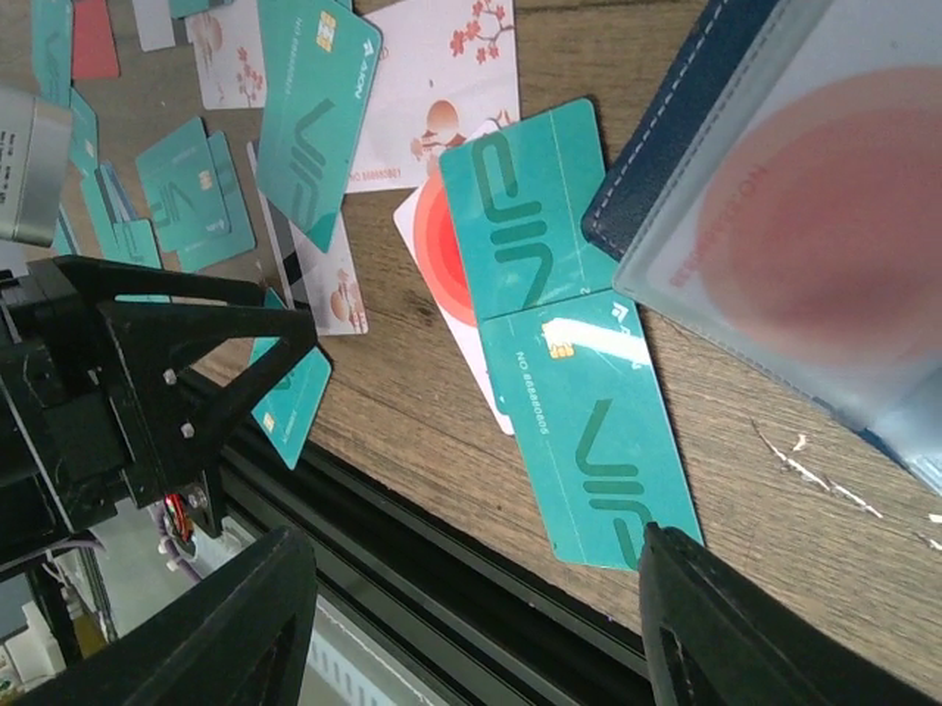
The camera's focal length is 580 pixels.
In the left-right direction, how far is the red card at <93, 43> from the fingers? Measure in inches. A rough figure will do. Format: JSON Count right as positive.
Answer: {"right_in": -8}
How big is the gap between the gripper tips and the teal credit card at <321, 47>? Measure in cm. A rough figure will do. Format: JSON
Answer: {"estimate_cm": 18}
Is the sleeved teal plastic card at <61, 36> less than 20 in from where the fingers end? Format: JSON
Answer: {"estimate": true}
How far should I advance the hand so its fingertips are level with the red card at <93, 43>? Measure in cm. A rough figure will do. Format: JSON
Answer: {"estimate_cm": 28}
